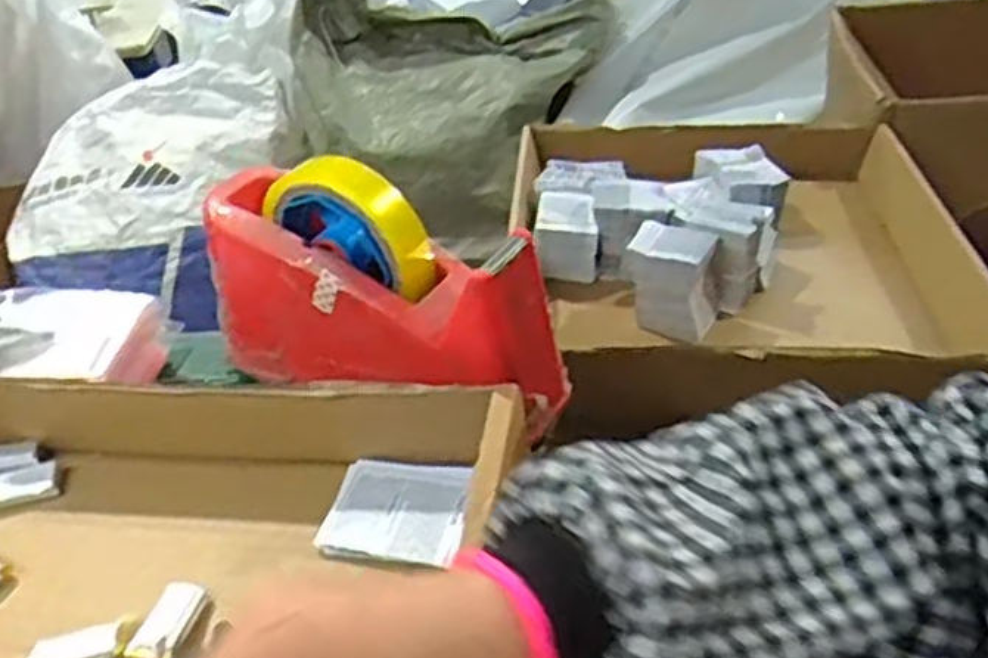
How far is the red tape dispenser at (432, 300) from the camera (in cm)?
49.7
